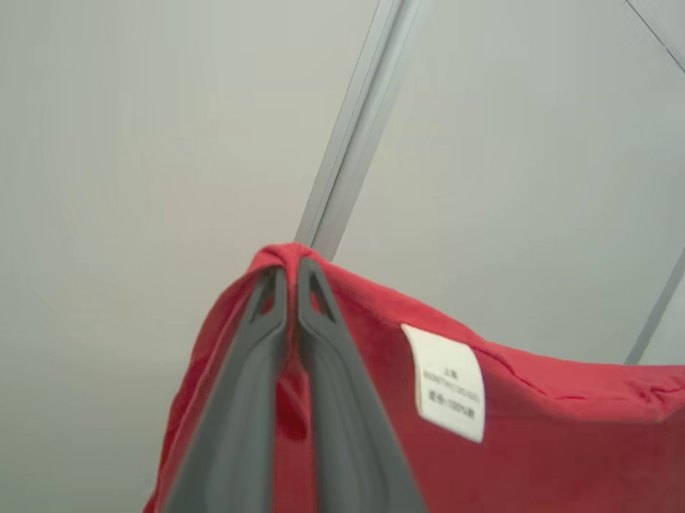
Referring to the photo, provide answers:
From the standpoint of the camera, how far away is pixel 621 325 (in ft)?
2.99

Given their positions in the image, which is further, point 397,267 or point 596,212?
point 596,212

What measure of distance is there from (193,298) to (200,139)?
192mm

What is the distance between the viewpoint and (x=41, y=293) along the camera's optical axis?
334 millimetres

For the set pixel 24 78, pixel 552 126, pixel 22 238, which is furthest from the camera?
pixel 552 126

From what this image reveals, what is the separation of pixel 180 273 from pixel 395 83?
36.8 cm

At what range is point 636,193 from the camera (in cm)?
77.3

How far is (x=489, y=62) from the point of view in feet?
1.68

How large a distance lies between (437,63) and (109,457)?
0.68m

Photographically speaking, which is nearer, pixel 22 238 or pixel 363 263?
pixel 22 238

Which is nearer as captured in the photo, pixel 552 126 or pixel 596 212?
pixel 552 126

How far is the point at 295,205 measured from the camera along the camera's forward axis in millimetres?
446

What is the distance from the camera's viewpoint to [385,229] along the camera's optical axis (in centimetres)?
52.0

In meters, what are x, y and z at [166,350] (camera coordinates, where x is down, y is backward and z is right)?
(0.119, -0.417, -0.220)

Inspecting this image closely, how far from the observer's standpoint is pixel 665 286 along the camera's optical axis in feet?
3.06

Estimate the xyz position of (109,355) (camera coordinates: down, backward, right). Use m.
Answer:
(0.120, -0.386, -0.277)

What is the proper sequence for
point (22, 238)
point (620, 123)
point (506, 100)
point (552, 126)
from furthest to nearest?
point (620, 123) > point (552, 126) > point (506, 100) > point (22, 238)

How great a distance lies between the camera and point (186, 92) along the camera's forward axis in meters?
0.35

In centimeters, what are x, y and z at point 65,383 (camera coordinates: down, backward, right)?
(15.0, -37.0, -32.3)

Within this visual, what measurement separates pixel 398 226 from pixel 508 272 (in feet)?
0.87

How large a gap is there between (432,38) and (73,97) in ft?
1.43

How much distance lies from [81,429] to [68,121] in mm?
365

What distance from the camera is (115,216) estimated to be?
1.147 feet
